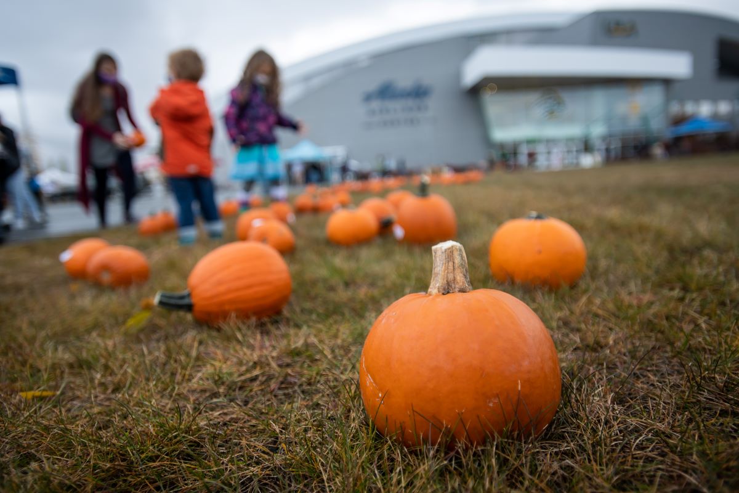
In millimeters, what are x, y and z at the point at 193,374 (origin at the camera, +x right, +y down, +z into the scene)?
(-600, 438, 1331)

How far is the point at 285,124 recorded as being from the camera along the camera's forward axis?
5.21 meters

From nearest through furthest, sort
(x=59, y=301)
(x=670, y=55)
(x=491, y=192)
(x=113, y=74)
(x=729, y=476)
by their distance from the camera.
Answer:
(x=729, y=476), (x=59, y=301), (x=113, y=74), (x=491, y=192), (x=670, y=55)

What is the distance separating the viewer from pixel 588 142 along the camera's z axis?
30281mm

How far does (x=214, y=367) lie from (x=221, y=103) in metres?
46.2

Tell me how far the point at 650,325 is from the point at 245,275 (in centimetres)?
160

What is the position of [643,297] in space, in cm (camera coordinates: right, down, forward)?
(116, 22, 165)

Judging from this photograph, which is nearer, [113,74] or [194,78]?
[194,78]

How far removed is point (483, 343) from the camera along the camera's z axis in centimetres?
84

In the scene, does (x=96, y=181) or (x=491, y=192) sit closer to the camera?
(x=96, y=181)

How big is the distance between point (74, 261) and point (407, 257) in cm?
251

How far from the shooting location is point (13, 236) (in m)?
5.61

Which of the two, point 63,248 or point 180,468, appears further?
point 63,248

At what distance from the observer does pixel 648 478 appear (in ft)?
2.44

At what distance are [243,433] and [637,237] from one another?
284cm

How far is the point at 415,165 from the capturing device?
33031 mm

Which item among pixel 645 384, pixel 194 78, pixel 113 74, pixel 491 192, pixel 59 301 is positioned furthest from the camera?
pixel 491 192

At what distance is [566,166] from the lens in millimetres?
29453

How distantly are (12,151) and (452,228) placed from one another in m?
6.54

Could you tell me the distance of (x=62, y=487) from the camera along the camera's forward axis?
81 cm

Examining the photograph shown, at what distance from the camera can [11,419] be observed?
1.05 m

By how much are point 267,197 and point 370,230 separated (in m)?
3.45

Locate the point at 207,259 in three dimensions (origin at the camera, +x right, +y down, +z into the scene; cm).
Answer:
(-75, 6, 181)
